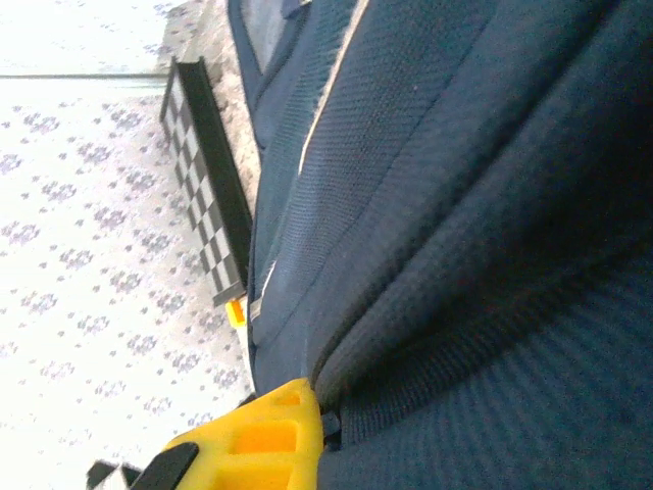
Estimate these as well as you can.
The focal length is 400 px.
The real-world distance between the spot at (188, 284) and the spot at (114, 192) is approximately 8.2 inches.
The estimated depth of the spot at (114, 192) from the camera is 27.6 inches.
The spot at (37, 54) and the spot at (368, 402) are 29.7 inches apart.
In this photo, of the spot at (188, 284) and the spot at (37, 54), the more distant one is the spot at (188, 284).
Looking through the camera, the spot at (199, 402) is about 29.3 inches away.
